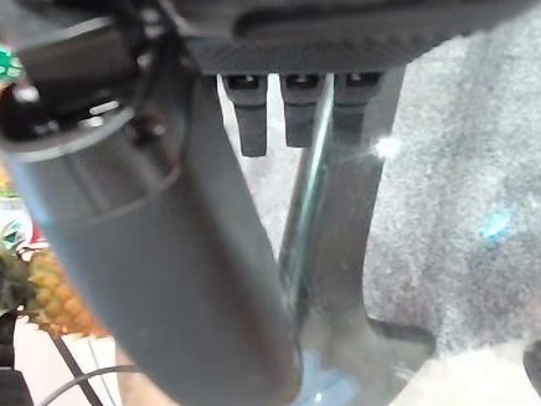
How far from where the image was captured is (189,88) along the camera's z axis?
60 millimetres

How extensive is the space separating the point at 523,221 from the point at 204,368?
18.6 centimetres

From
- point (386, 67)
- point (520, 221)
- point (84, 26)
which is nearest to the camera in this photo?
point (84, 26)

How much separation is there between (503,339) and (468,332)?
0.017 m

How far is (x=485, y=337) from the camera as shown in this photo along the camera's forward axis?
0.204 m

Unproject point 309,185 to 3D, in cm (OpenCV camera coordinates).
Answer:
(2.1, -1.0, 20.8)

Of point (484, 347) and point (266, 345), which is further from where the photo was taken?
point (484, 347)

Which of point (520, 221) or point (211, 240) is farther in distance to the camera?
point (520, 221)

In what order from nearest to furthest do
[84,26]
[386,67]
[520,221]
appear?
[84,26] < [386,67] < [520,221]

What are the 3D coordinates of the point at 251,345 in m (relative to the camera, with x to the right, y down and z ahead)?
(-0.004, 0.027, 0.074)

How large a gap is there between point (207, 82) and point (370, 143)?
15.5 cm

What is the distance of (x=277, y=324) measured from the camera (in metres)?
0.081

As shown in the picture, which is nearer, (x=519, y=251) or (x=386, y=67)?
(x=386, y=67)

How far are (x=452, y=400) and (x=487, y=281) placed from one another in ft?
0.227

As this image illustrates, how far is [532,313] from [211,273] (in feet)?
0.624

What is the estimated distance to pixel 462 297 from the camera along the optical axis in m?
0.210

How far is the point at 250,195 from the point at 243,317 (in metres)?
0.023

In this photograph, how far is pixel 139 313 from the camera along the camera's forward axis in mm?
68

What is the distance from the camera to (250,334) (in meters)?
0.073

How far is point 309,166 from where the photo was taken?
0.206m

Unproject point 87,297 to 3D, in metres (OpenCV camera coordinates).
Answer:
(-0.033, 0.017, 0.068)

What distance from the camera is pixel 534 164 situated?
185 mm

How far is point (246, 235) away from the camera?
0.072 meters
